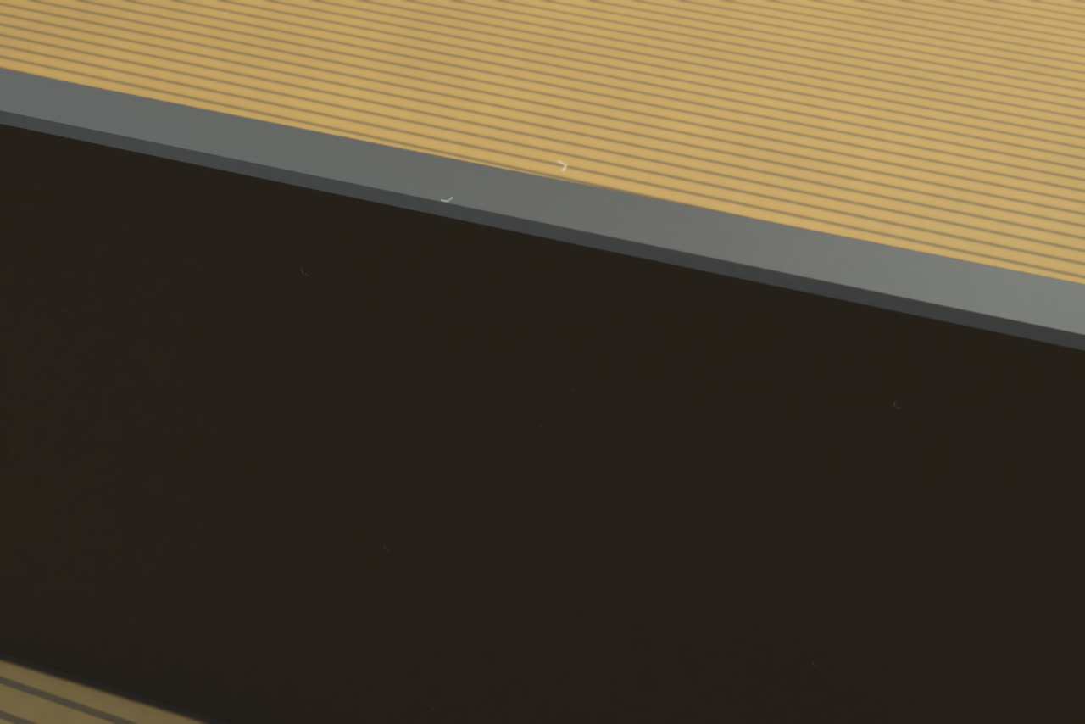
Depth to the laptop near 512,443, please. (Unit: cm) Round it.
~16 cm

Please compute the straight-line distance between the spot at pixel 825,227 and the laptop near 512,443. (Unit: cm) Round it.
~34 cm

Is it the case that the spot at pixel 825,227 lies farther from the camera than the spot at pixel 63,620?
Yes

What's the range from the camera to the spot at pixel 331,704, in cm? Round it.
~27 cm

